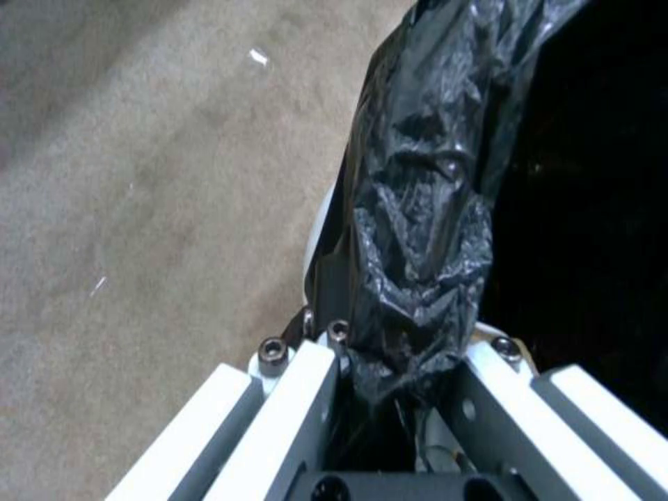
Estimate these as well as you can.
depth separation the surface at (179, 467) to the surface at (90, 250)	38.8cm
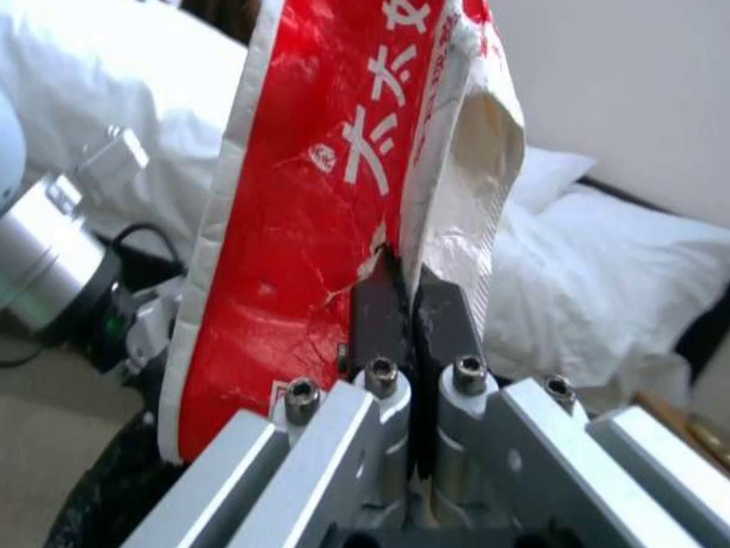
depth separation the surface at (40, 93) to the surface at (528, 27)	138.1cm
